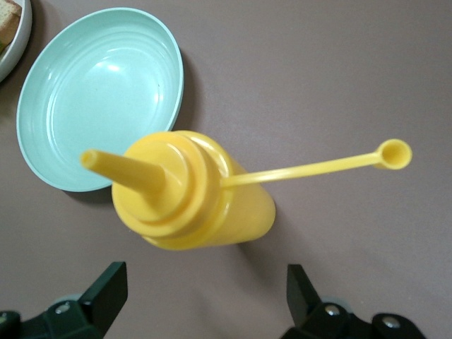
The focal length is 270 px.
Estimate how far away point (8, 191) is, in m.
0.315
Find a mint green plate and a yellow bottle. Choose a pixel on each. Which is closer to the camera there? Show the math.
Mint green plate: pixel (102, 88), depth ≈ 30.1 cm
Yellow bottle: pixel (170, 197), depth ≈ 8.8 cm
Compare the depths: 8.8 < 30.1
Answer: yellow bottle
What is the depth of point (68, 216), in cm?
28.5
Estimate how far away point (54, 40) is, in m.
0.305
